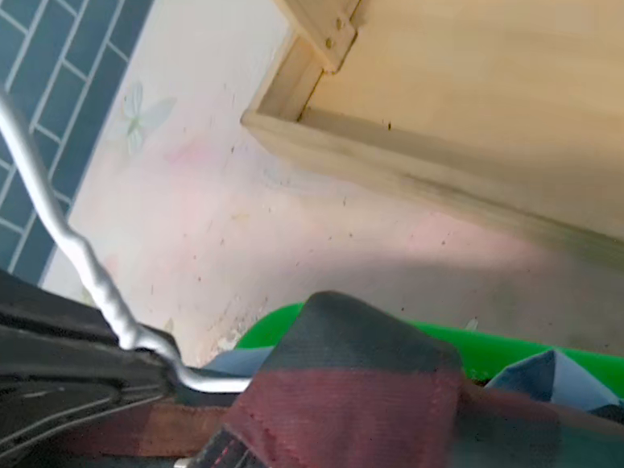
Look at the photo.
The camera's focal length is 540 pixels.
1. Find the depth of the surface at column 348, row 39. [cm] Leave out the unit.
58.5
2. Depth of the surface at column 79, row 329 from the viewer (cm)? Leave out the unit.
14.6
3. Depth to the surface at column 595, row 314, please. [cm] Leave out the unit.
34.9
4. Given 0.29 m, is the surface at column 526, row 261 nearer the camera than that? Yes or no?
no
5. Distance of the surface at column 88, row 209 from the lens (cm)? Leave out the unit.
74.0
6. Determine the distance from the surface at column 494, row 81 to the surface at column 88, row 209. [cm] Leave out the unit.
51.4
